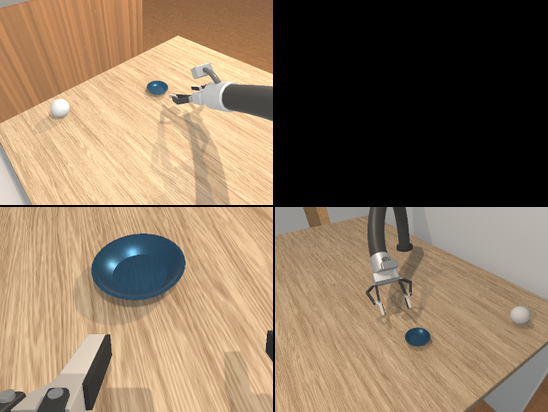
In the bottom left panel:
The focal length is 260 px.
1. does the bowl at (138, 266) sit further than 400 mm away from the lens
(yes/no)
no
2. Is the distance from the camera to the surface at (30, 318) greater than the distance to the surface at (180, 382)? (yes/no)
yes
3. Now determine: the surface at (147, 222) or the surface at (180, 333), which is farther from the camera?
the surface at (147, 222)
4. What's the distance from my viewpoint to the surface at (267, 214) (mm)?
~258 mm
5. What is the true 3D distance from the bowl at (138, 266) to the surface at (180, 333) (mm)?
~73 mm
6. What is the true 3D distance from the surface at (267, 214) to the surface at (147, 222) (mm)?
~127 mm
